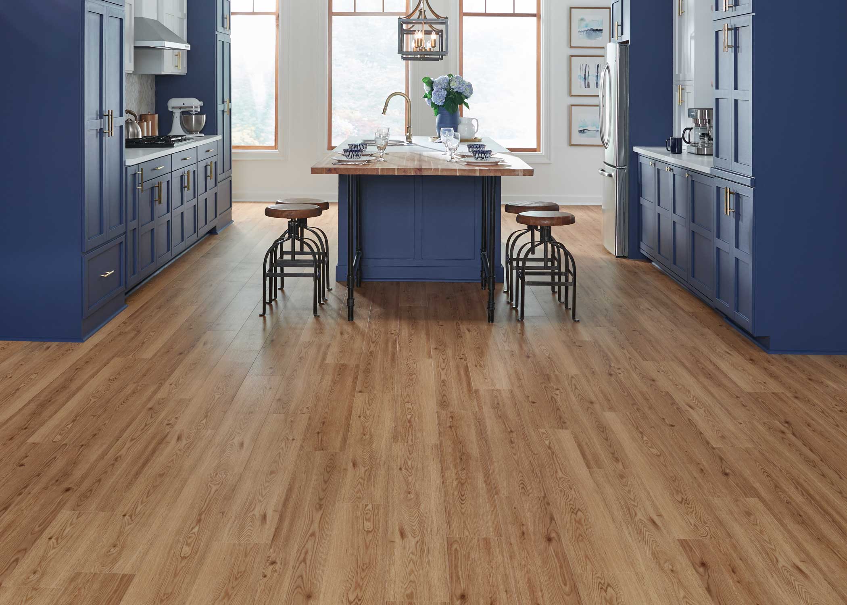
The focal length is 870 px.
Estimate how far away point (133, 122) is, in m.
6.707
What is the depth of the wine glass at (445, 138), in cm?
559.4
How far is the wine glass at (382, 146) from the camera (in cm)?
563.7
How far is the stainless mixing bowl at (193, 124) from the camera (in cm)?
768.4
